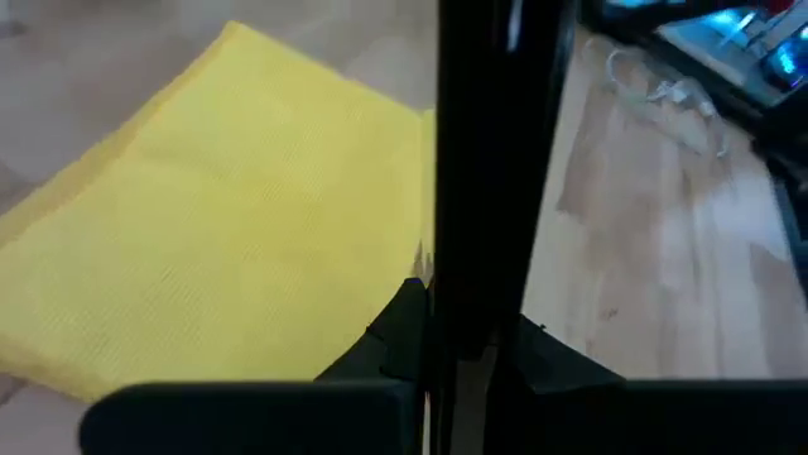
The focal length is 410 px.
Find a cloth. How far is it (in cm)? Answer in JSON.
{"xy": [208, 250], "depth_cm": 19.0}
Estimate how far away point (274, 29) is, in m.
0.296
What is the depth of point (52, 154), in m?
0.186
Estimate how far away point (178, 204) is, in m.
0.196
